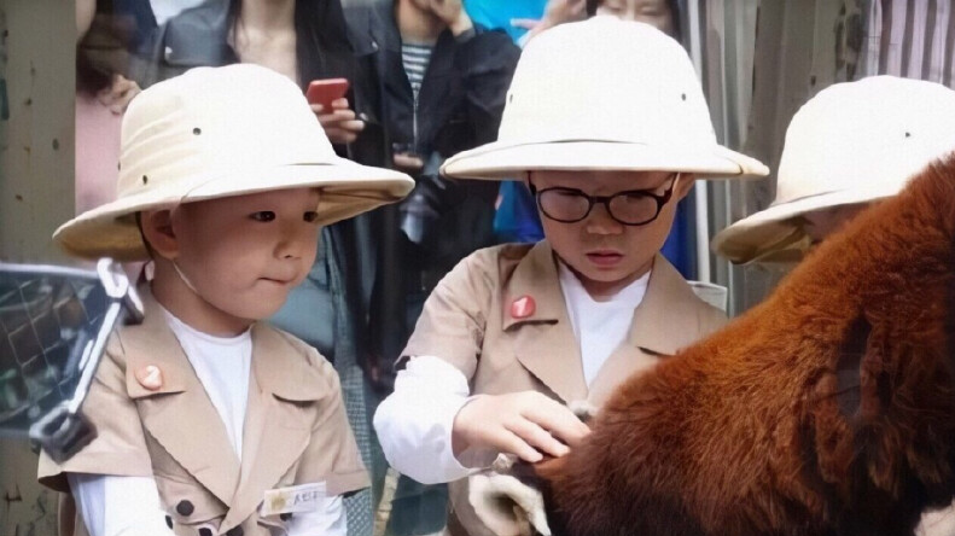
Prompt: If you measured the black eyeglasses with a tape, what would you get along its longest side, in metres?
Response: 0.12 m

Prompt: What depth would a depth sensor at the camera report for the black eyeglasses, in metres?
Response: 1.66 m

